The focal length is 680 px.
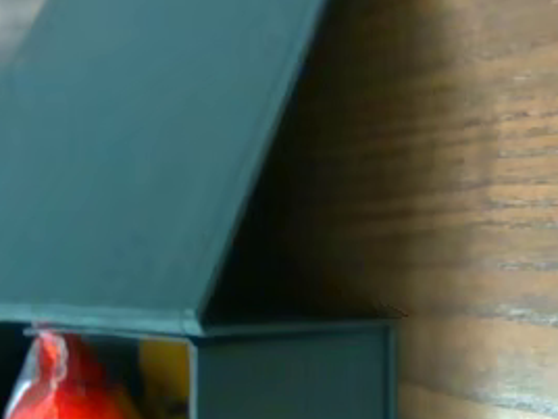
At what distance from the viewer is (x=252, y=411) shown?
165 mm

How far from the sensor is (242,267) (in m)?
0.258

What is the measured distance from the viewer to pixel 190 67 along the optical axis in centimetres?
21.9

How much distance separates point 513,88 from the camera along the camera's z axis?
19.1cm

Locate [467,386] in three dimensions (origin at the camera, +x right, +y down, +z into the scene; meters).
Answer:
(0.056, 0.052, 0.191)

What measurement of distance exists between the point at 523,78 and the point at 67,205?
0.468ft

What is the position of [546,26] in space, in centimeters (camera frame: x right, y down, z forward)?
(7.5, -5.1, 18.6)

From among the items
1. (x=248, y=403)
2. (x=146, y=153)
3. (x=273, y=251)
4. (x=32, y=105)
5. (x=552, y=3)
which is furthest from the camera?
(x=32, y=105)

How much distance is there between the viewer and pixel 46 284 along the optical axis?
0.664 ft

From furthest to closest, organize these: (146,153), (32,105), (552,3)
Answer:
(32,105) > (146,153) > (552,3)

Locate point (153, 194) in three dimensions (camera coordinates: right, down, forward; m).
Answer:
(-0.034, -0.004, 0.192)

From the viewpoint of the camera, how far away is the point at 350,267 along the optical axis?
0.736 feet

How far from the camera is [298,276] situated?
0.239m

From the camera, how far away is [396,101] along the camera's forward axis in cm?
21.8

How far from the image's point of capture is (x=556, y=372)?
17.3cm

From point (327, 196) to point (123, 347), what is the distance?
0.123 m

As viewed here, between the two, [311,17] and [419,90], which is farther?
[419,90]

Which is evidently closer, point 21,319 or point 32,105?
point 21,319

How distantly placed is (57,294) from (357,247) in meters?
0.092

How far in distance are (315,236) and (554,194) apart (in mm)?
85

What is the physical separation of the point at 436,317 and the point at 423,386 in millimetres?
22

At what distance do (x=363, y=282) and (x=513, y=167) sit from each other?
0.202ft
